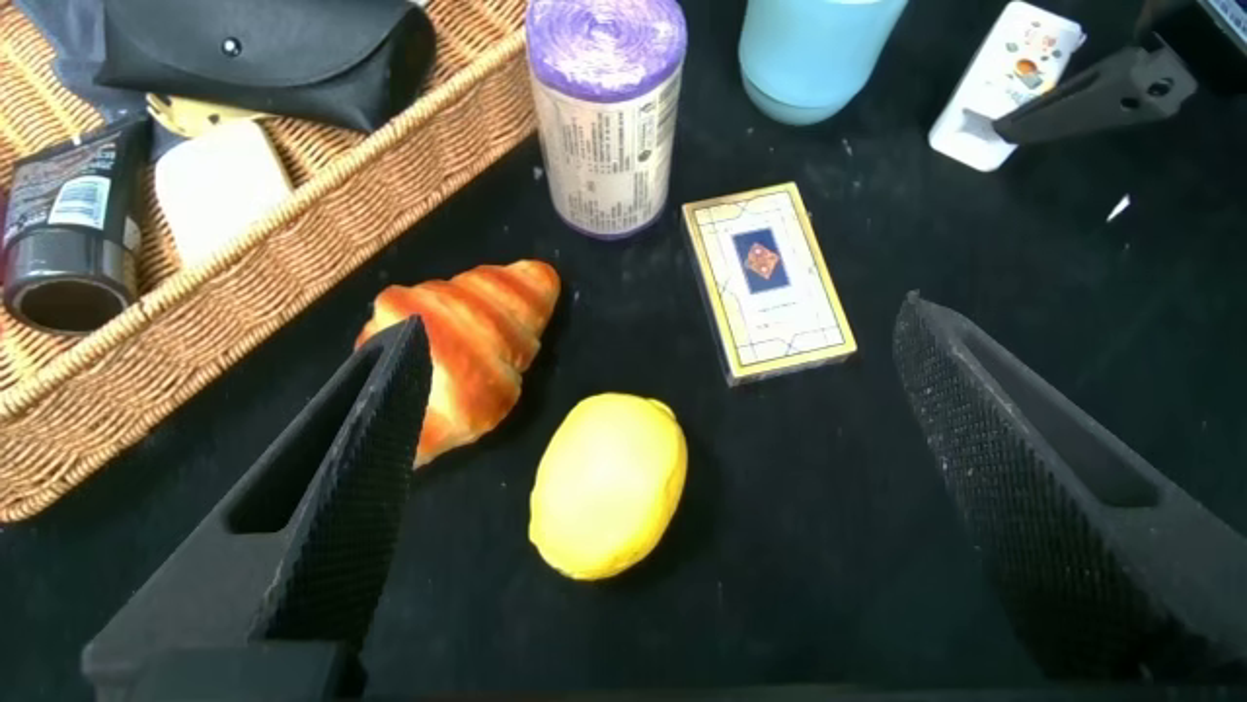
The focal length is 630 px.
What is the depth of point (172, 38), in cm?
32.5
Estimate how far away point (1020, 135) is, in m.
0.300
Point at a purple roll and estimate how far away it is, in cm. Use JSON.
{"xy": [608, 45], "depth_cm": 24.0}
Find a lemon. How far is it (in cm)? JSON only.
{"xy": [612, 467], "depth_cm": 24.6}
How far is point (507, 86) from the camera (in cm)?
32.6
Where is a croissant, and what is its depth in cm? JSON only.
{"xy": [488, 309], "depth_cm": 29.0}
